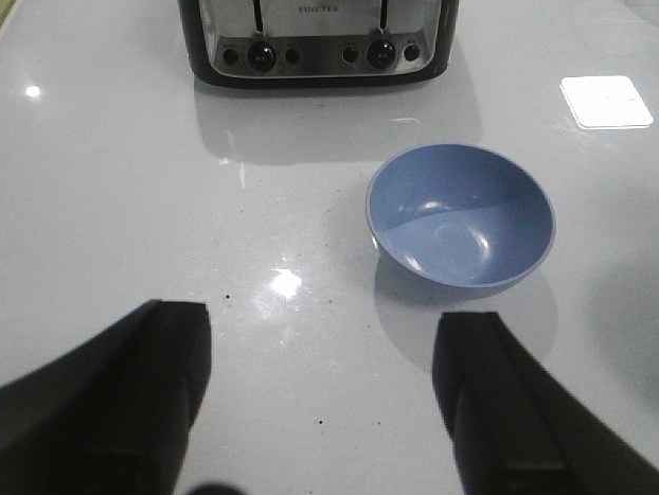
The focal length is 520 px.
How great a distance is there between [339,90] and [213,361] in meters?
0.308

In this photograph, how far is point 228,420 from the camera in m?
0.344

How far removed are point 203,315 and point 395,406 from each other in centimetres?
26.6

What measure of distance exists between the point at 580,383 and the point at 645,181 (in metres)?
0.213

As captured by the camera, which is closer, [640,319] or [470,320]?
[470,320]

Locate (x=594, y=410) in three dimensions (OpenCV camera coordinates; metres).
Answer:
(0.173, 0.106, 0.348)

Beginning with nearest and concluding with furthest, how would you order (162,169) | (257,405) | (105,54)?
(257,405) → (162,169) → (105,54)

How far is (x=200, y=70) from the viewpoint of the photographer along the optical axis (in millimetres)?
505

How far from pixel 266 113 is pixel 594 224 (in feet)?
1.037

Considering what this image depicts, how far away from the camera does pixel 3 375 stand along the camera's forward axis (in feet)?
1.186

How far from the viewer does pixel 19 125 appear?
0.503 metres

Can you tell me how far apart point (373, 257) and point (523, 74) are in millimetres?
288

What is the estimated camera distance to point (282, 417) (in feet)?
1.132

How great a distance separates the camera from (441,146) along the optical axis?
0.412 m

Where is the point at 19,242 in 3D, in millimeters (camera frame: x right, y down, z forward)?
(-251, -5, 425)

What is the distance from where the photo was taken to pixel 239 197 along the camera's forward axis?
0.452 metres

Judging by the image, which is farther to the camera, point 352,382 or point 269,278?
point 269,278

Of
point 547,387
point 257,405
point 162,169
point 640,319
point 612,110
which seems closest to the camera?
point 547,387

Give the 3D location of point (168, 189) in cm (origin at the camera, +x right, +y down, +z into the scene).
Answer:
(-14.1, -5.1, 45.7)

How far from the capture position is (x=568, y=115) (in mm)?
512

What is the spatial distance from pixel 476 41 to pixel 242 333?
0.427m

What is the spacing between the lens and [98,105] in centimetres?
52.1

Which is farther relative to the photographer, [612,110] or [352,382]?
[612,110]
